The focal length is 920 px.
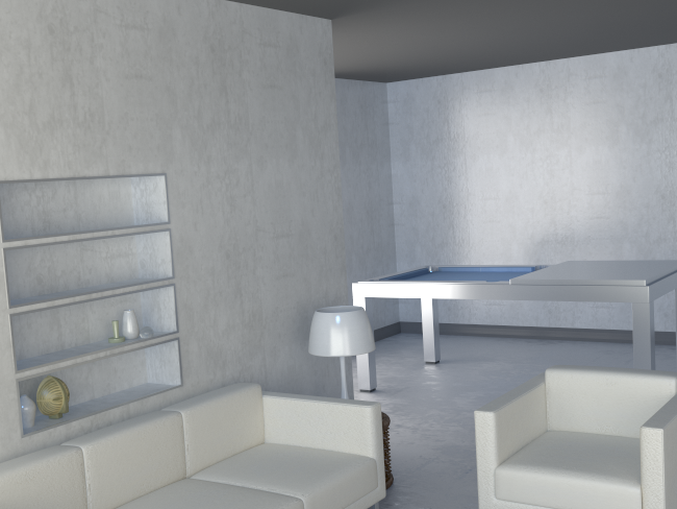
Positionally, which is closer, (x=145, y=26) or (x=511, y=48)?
(x=145, y=26)

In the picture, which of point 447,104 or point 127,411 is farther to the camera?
point 447,104

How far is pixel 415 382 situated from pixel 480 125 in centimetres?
281

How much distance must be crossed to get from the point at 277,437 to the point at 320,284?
1134 mm

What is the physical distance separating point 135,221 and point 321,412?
1237mm

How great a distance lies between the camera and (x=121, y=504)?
3.58 meters

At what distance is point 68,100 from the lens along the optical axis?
368 cm

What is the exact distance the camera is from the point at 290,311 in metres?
4.98

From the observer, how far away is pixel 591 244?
8.34 meters

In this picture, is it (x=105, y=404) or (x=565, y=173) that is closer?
(x=105, y=404)

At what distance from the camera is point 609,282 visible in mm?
5884

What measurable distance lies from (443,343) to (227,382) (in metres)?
4.46

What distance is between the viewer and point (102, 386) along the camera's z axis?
4.10m

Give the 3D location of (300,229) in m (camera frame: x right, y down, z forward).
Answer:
(-0.21, -0.13, 5.07)

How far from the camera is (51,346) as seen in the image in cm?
385

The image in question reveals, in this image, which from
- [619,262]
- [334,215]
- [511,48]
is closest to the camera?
[334,215]

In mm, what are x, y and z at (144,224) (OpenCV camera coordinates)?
(-858, -132, 4033)

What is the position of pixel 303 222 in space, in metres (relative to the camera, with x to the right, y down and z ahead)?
(-0.19, -0.17, 5.10)

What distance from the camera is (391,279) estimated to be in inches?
277

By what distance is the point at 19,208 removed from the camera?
3721 mm

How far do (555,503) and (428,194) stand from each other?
5626mm

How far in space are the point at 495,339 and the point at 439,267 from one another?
1.49 meters

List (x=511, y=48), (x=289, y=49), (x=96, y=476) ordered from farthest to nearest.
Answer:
(x=511, y=48) → (x=289, y=49) → (x=96, y=476)
